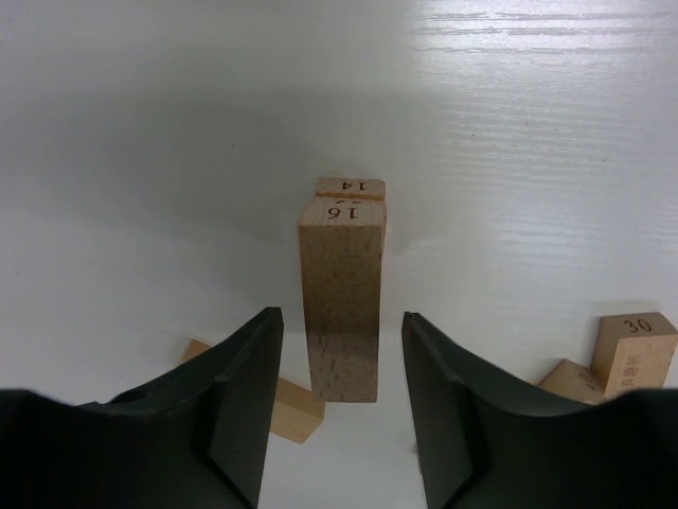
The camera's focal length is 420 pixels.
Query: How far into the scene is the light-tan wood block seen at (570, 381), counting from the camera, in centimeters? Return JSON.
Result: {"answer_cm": 18.8}
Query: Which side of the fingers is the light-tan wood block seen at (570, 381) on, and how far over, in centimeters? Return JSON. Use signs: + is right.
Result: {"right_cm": 10.5}
